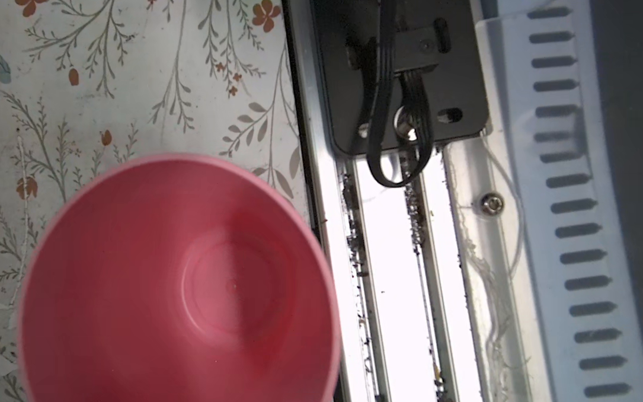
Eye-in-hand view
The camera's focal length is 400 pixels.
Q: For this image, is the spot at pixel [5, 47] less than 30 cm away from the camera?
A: yes
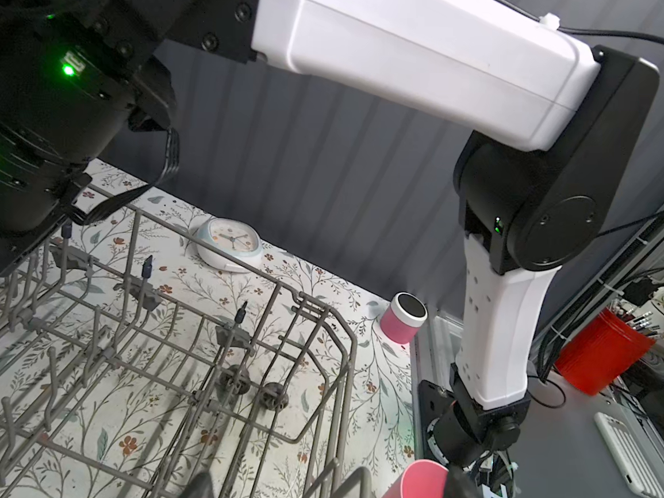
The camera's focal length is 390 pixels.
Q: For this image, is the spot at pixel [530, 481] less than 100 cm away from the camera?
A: yes
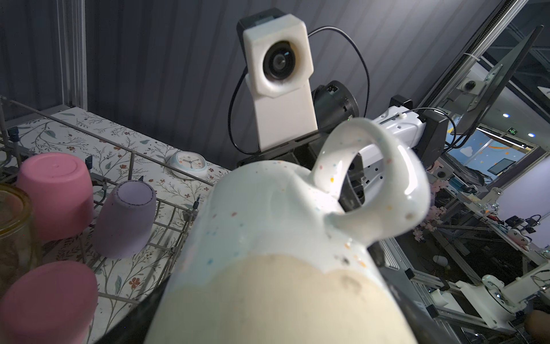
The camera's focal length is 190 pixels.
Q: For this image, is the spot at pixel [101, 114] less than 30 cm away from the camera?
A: no
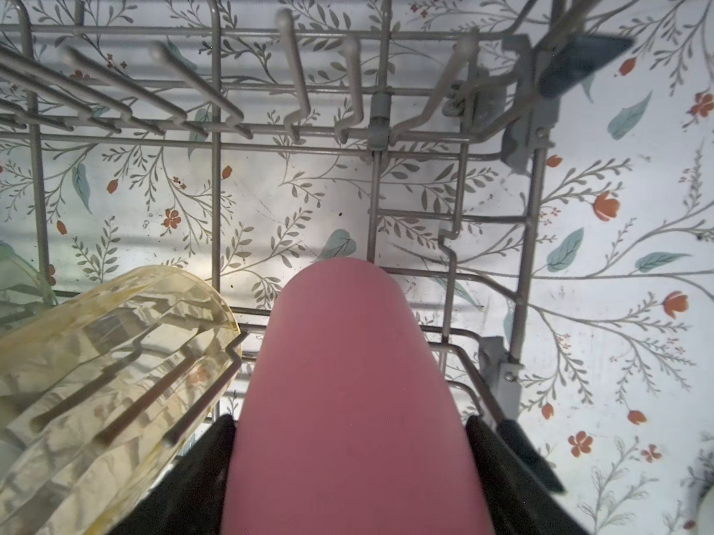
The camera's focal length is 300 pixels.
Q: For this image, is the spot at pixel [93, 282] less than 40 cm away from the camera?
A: yes
